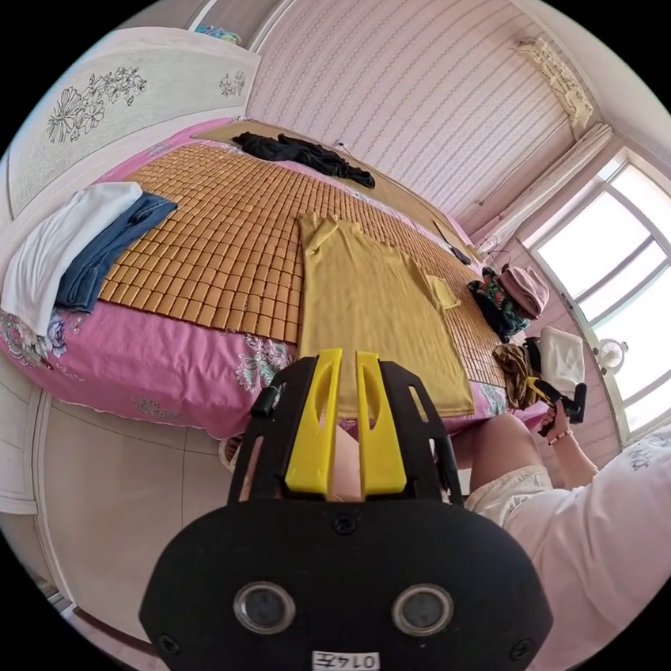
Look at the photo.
<question>How far away does the surface at [244, 334] sit from the point where this was shot?
(1) 659 millimeters
(2) 326 millimeters</question>
<answer>(2)</answer>
<question>How far away does the surface at [533, 224] sit from the point where this was shot?
(1) 9844 millimeters
(2) 1531 millimeters
(3) 2847 millimeters
(4) 5294 millimeters</question>
<answer>(2)</answer>
<question>How far away does the surface at [396, 175] sit from the point where this was shot?
(1) 866 millimeters
(2) 1636 millimeters</question>
<answer>(2)</answer>
